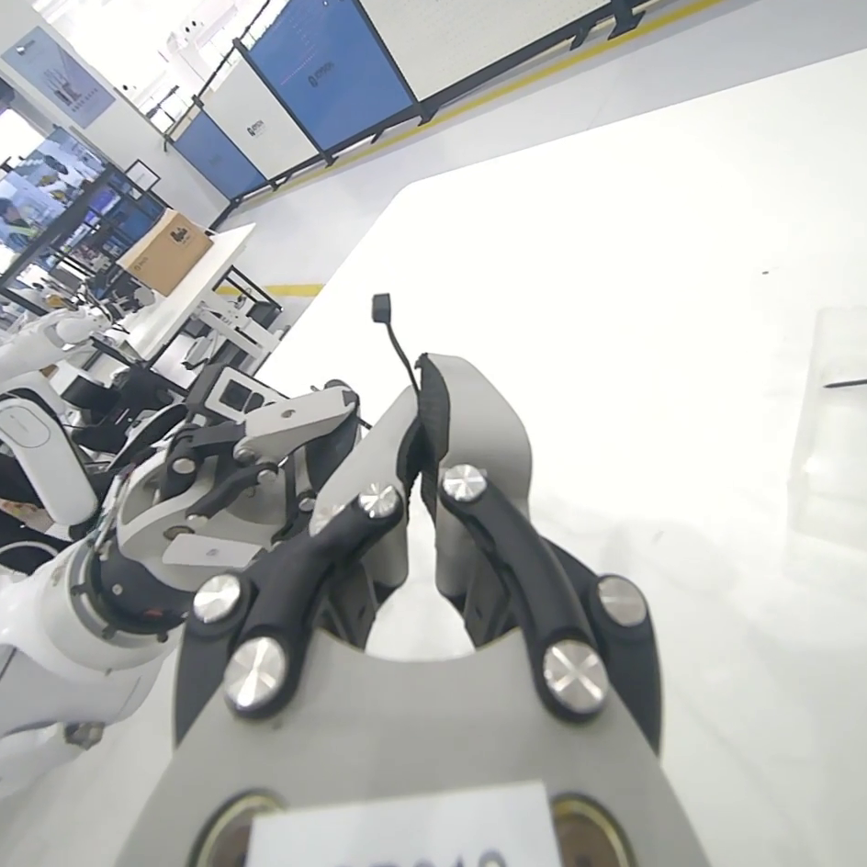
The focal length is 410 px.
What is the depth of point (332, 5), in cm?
233.3
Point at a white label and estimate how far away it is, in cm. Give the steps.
Pixel: (487, 842)
Endpoints: (250, 840), (555, 840)
Apparent size = 555 - 250 = 305 px
Physical size: about 3.2 cm
Depth = focal length * physical size / apparent size = 410 * 3.2 / 305 = 4.3 cm
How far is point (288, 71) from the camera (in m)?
2.836
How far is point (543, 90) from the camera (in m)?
2.093
